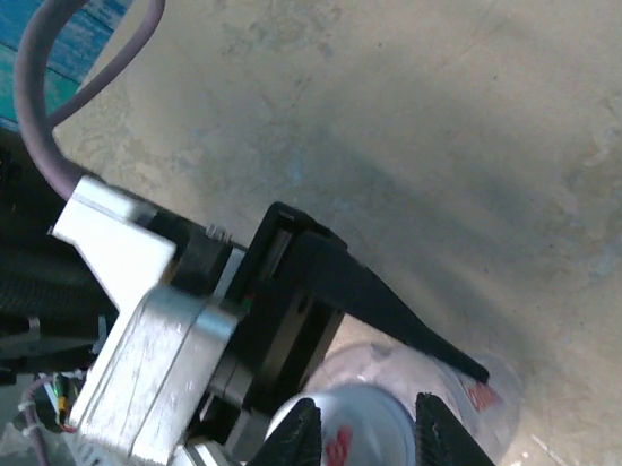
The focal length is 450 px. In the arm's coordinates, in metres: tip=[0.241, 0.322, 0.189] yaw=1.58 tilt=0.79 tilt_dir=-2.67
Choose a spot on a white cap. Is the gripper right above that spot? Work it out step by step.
White cap: at (368, 434)
Where the gripper would land: (375, 417)
Offset right in the picture ≈ -0.002 m
Offset up in the picture ≈ -0.004 m
Picture right, in the arm's axes = (cos(yaw), sin(yaw)) = (cos(1.58), sin(1.58)) = (-0.009, 1.000)
Picture up, in the arm's axes = (-sin(yaw), cos(yaw)) = (-1.000, -0.009)
Move = offset right × picture right + offset up × picture up = -0.002 × (-0.009, 1.000) + (-0.004) × (-1.000, -0.009) = (0.004, -0.002) m
Goal = tip + move = (0.241, 0.322) + (0.004, -0.002) = (0.245, 0.320) m
Length of the move = √(0.004² + (-0.002)²) = 0.004 m
Lined up (within 0.02 m)? 0.004 < 0.02, so yes
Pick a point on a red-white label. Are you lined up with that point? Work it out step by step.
Red-white label: at (337, 446)
Where the gripper would land: (375, 417)
Offset right in the picture ≈ -0.008 m
Offset up in the picture ≈ -0.007 m
Picture right, in the arm's axes = (cos(yaw), sin(yaw)) = (cos(1.58), sin(1.58)) = (-0.009, 1.000)
Picture up, in the arm's axes = (-sin(yaw), cos(yaw)) = (-1.000, -0.009)
Move = offset right × picture right + offset up × picture up = -0.008 × (-0.009, 1.000) + (-0.007) × (-1.000, -0.009) = (0.007, -0.008) m
Goal = tip + move = (0.241, 0.322) + (0.007, -0.008) = (0.248, 0.314) m
Length of the move = √(0.007² + (-0.008)²) = 0.011 m
Lined up (within 0.02 m)? 0.011 < 0.02, so yes
